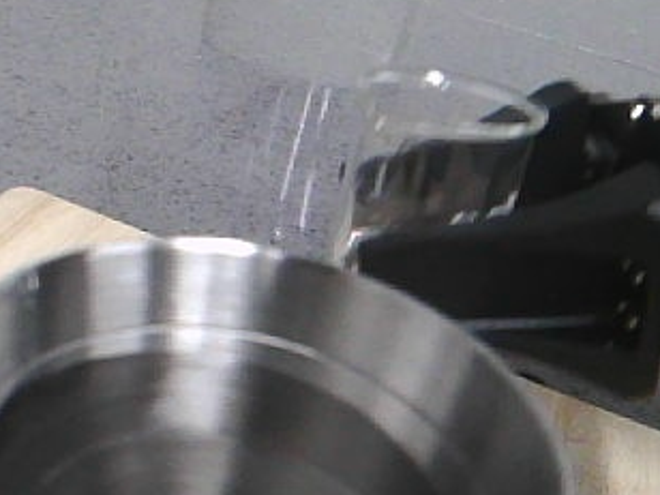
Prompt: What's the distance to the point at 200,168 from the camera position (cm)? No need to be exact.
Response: 45 centimetres

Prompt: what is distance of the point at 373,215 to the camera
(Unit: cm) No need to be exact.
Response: 27 centimetres

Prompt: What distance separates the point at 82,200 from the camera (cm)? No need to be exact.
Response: 40 centimetres

